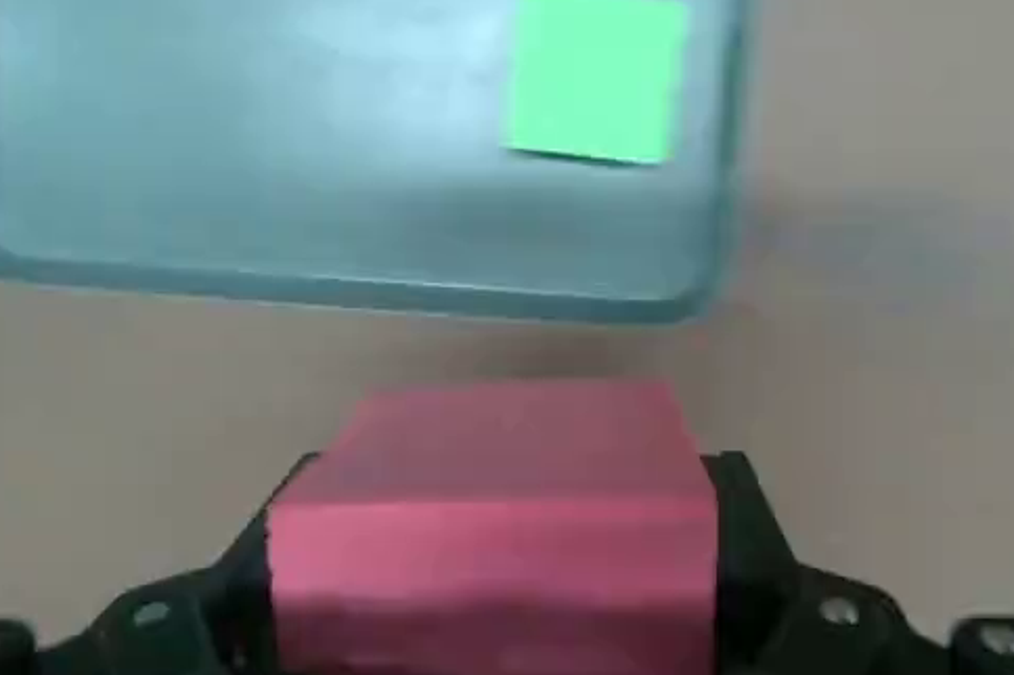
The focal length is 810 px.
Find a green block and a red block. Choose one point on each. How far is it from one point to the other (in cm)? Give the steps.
Green block: pixel (596, 84), depth ≈ 29.9 cm
Red block: pixel (505, 541), depth ≈ 10.5 cm
Gap across the image ≈ 9.4 cm
Depth gap = 29.9 − 10.5 = 19.4 cm
Distance = √(gap across the image² + depth gap²) = √(9.4² + 19.4²) = 21.6 cm
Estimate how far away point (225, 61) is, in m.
0.354
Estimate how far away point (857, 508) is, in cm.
39.6
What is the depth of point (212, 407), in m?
0.377
